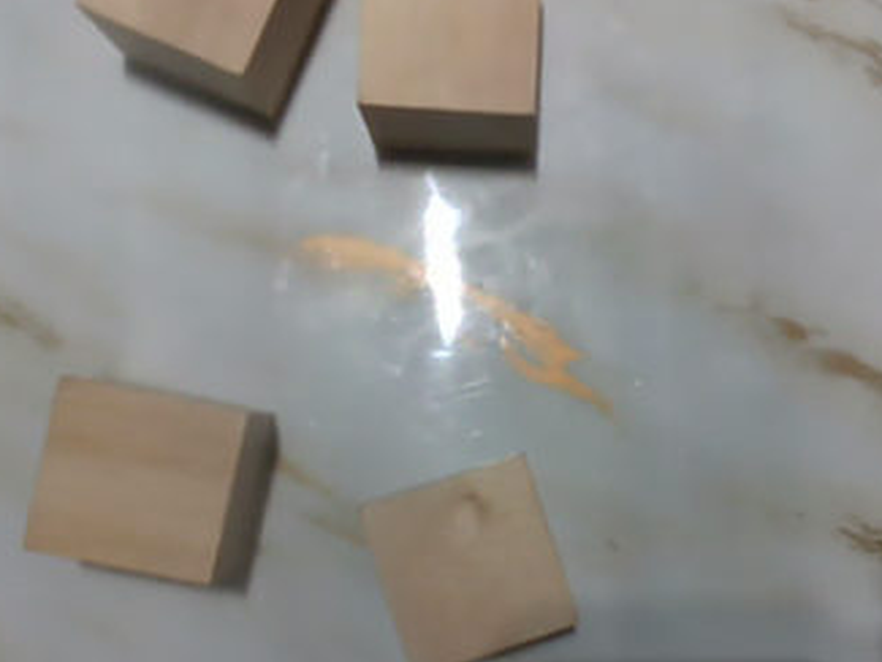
- How wide do my fingers need to spread to hold the block seen at <476, 584>?
Options: 48mm | 22mm
- 48mm
- From where this photo was taken, how far away is the block seen at <476, 584>?
Options: 948mm | 1594mm | 564mm | 335mm
- 335mm
